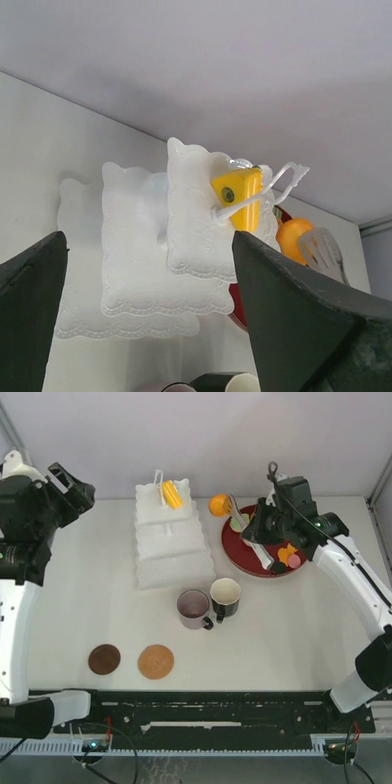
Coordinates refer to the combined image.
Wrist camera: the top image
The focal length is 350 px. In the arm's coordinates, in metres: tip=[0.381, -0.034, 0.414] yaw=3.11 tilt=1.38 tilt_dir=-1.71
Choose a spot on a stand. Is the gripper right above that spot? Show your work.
Stand: pixel (132, 270)
Going straight down, the gripper lands at: (8, 332)
Gap right in the picture ≈ 0.120 m
Gap up in the picture ≈ 0.067 m
Picture right, in the arm's axes = (cos(yaw), sin(yaw)) = (cos(3.11), sin(3.11)) = (-1.000, 0.032)
Picture up, in the arm's axes = (-sin(yaw), cos(yaw)) = (-0.032, -1.000)
Move = gap right × picture right + gap up × picture up = 0.120 × (-1.000, 0.032) + 0.067 × (-0.032, -1.000) = (-0.122, -0.063) m
Target = tip + move = (0.381, -0.034) + (-0.122, -0.063) = (0.259, -0.097) m
Distance to move = √((-0.122)² + (-0.063)²) = 0.137 m
Lined up (within 0.02 m)? 0.137 ≥ 0.02, so no
